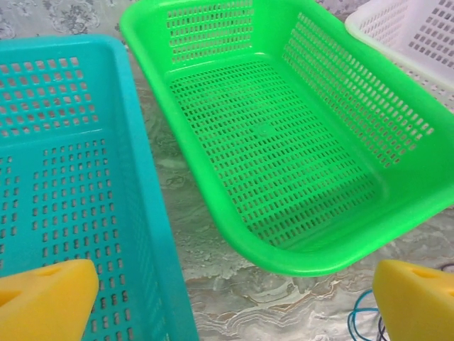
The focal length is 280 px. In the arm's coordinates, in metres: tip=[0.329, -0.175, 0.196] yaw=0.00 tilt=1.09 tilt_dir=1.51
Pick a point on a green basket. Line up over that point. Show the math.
Green basket: at (284, 142)
Going straight down, the gripper lands at: (212, 335)
Error right in the picture ≈ 0.081 m
Error up in the picture ≈ 0.215 m
Picture right, in the arm's axes = (cos(yaw), sin(yaw)) = (cos(0.00), sin(0.00)) = (1.000, 0.000)
Picture up, in the arm's axes = (-sin(yaw), cos(yaw)) = (0.000, 1.000)
Move = error right × picture right + error up × picture up = 0.081 × (1.000, 0.000) + 0.215 × (0.000, 1.000) = (0.081, 0.215) m
Goal = tip + move = (0.329, -0.175) + (0.081, 0.215) = (0.410, 0.040) m
Distance to move = √(0.081² + 0.215²) = 0.230 m
Already lined up (within 0.02 m)? 0.230 ≥ 0.02, so no
